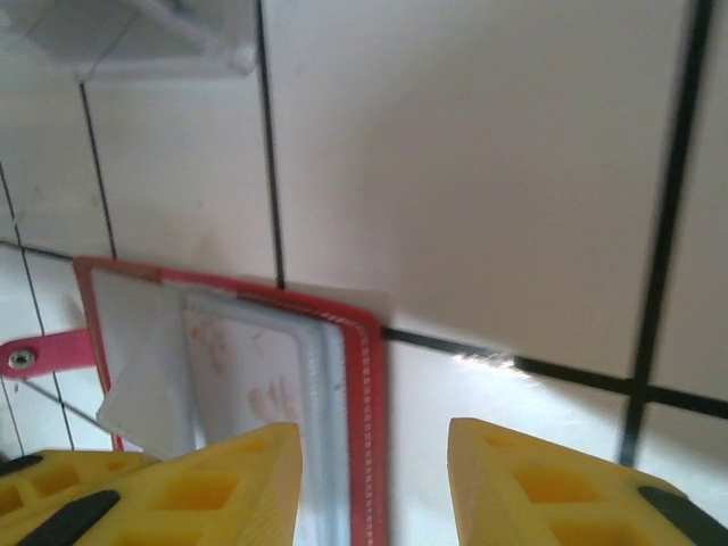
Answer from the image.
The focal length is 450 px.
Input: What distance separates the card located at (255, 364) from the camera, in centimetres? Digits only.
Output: 14.4
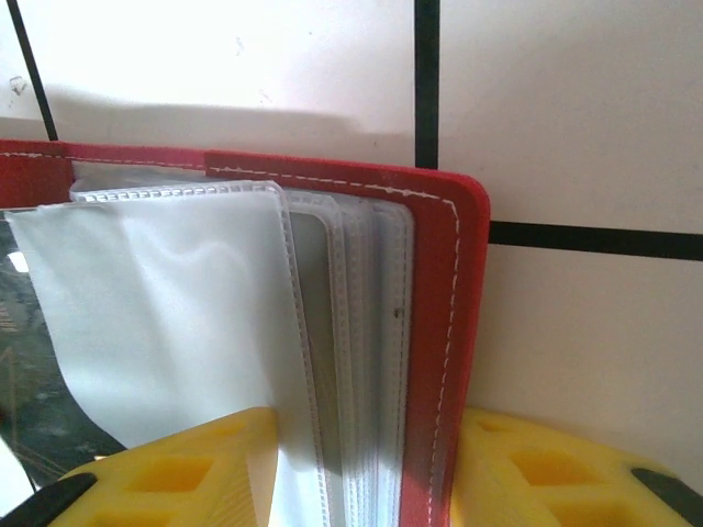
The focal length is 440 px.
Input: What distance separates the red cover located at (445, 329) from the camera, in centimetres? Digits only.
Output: 7.0
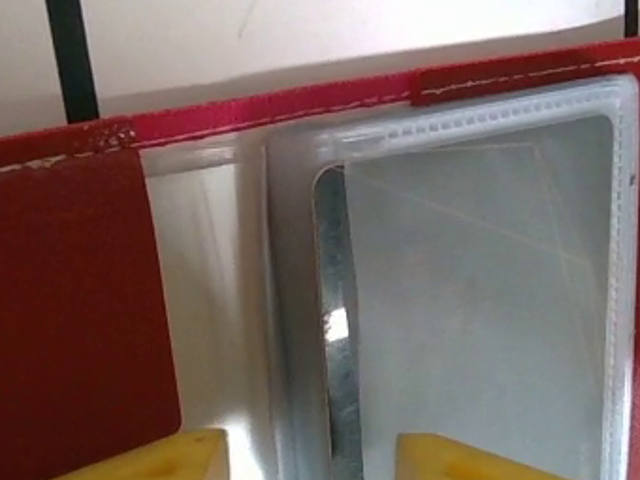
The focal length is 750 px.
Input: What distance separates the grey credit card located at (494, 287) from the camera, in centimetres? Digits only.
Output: 11.9
